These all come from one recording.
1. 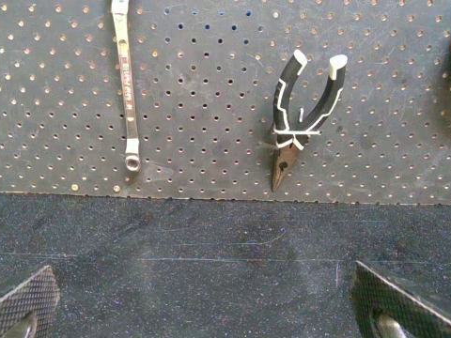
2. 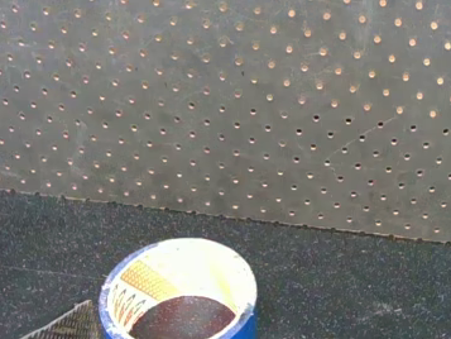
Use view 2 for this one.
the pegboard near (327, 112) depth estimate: 32.3 centimeters.
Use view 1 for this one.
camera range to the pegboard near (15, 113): 31.2 centimeters.
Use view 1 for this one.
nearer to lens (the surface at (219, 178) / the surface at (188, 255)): The surface at (188, 255).
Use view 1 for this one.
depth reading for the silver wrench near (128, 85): 29.7 centimeters.
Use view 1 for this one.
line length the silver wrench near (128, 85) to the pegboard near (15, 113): 13.5 centimeters.
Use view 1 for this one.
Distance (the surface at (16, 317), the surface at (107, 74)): 27.4 centimeters.
